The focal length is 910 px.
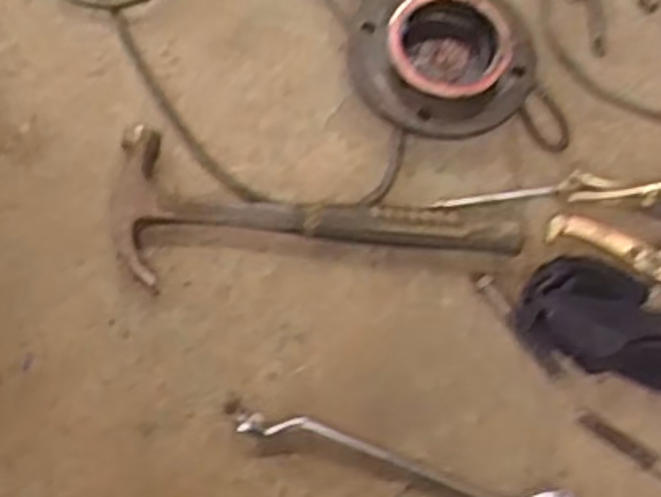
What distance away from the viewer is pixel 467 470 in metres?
0.676

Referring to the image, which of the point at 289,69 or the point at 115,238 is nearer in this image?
the point at 115,238

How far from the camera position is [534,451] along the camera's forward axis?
682mm

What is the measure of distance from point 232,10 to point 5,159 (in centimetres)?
23.3

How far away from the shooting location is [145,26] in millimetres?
789

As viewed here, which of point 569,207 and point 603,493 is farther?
point 569,207

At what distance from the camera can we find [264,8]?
80.0 cm

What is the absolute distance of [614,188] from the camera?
73.5cm

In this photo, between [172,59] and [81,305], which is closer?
[81,305]

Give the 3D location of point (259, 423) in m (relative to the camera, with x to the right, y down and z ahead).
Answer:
(-0.052, 0.128, 0.663)

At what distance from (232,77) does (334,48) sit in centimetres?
9.3

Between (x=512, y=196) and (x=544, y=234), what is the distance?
45mm

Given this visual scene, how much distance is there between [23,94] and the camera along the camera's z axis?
75.9 centimetres

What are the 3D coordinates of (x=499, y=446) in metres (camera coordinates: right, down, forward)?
(0.126, 0.148, 0.684)

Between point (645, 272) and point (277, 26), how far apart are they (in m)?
0.367

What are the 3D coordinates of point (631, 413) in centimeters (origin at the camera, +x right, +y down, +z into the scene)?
(22.5, 12.4, 69.5)

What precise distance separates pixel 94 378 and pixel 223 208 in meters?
0.166

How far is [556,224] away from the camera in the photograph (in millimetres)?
736

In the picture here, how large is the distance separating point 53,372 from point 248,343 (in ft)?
0.488

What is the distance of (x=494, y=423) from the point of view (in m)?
0.691

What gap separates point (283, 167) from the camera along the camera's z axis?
29.75 inches
